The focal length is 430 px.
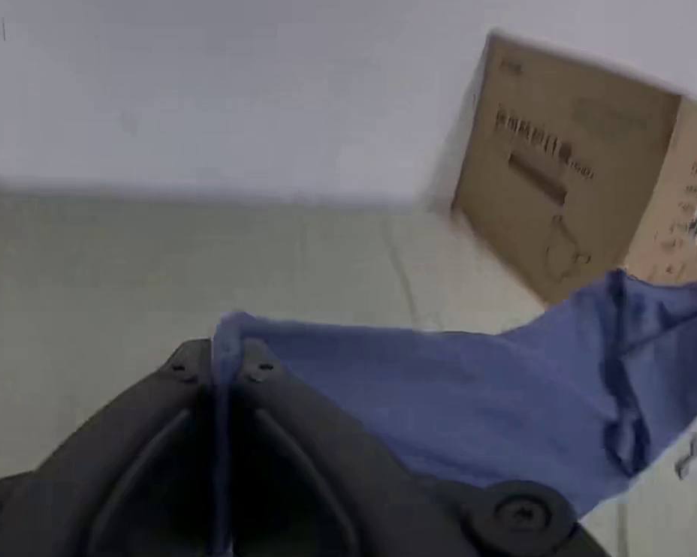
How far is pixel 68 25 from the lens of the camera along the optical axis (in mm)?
663

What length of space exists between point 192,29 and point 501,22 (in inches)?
32.93

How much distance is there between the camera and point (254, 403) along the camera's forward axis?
8.9 cm

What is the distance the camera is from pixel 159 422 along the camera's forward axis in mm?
77

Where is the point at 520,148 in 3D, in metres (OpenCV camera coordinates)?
(0.442, -0.291, 0.999)

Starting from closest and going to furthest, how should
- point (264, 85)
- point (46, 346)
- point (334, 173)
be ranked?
point (46, 346) → point (264, 85) → point (334, 173)

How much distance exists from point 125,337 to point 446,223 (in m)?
0.86

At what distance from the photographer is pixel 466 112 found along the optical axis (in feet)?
3.74

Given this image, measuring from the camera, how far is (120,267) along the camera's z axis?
0.71 m

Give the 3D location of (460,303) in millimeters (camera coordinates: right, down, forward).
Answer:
(225, 56, 865)

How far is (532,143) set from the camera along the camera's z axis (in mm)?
958

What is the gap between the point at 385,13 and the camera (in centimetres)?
90.0

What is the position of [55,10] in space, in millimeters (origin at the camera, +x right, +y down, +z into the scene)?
(-615, -568, 631)

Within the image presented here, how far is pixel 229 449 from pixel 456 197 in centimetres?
125.8

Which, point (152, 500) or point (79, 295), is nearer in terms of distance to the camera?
point (152, 500)

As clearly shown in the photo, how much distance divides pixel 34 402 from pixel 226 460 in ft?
1.69

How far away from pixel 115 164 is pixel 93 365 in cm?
59.0

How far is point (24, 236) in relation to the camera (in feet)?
2.26

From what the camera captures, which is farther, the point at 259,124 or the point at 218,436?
the point at 259,124

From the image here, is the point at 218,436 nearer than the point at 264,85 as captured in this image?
Yes

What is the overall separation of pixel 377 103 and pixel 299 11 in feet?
1.02

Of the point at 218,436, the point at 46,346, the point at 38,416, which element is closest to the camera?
the point at 218,436

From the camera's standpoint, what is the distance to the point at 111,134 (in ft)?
2.79
